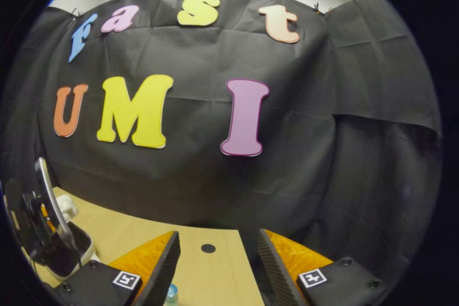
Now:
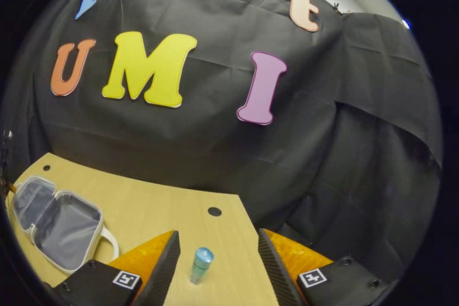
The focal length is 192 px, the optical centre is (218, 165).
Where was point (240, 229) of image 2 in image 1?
[235, 264]
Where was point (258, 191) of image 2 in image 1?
[258, 225]
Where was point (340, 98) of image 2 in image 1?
[337, 109]
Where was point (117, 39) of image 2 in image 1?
[104, 85]
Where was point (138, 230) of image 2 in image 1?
hidden
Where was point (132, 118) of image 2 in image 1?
[124, 160]
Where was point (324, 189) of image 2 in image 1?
[333, 215]
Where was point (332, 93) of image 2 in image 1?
[328, 106]
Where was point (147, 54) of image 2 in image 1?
[130, 98]
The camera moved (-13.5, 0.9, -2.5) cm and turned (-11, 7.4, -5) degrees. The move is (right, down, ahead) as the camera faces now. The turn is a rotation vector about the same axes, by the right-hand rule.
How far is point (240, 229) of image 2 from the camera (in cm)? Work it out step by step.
In image 1: (235, 264)
Lens distortion: too large to triangulate
Estimated depth ≈ 68.3 cm
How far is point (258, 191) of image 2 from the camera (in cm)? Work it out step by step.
In image 1: (258, 225)
Lens distortion: too large to triangulate
Estimated depth ≈ 90.6 cm
